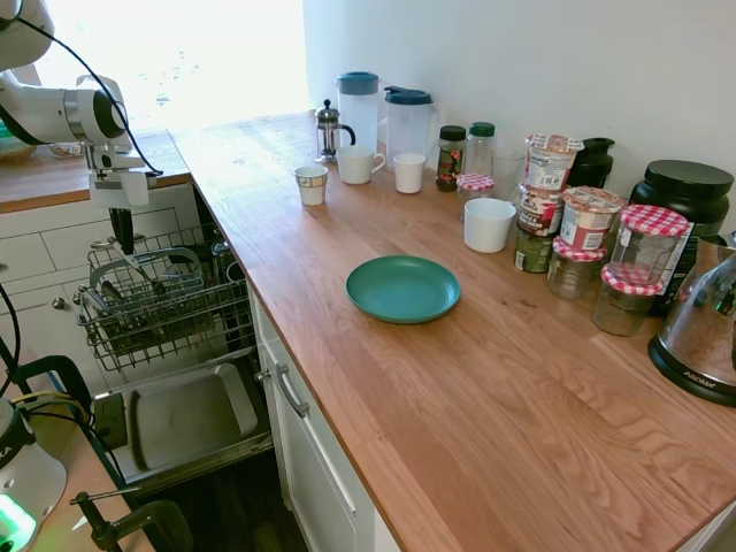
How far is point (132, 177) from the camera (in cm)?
87.1
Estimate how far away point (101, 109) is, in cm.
79.2
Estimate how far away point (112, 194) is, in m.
0.913
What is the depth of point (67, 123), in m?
0.782
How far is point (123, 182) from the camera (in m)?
0.859
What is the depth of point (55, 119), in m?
0.775
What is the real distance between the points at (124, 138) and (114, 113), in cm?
9.0
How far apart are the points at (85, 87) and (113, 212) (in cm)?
25.3
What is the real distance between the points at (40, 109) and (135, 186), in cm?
18.7
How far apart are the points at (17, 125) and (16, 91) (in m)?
0.060
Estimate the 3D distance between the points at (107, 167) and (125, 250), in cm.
18.1
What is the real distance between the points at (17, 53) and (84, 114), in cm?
18.2
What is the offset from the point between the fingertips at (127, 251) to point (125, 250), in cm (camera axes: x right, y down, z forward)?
0.5, -0.2, -1.3
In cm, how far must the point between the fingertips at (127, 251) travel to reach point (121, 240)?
2.8
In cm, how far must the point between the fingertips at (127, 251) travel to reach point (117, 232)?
4.3
